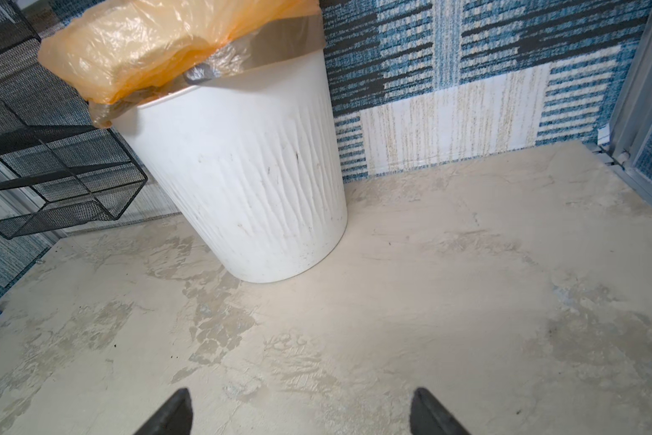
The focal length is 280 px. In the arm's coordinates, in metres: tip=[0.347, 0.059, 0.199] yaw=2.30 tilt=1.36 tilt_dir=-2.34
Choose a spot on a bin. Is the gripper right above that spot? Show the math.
Bin: at (249, 180)
Where the gripper would land: below the picture
Offset right in the picture: about -0.058 m
Offset up in the picture: about 0.220 m
Picture right, in the arm's axes = (cos(yaw), sin(yaw)) = (cos(2.30), sin(2.30)) = (-0.666, 0.746)
Picture up, in the arm's axes = (-sin(yaw), cos(yaw)) = (-0.746, -0.666)
Move = offset right * picture right + offset up * picture up = -0.058 * (-0.666, 0.746) + 0.220 * (-0.746, -0.666) = (-0.125, -0.190) m
Goal = tip + move = (0.347, 0.059) + (-0.125, -0.190) = (0.222, -0.131) m
Distance to move = sqrt((-0.125)^2 + (-0.190)^2) = 0.227 m
Lined up (within 0.02 m)? 0.227 >= 0.02, so no
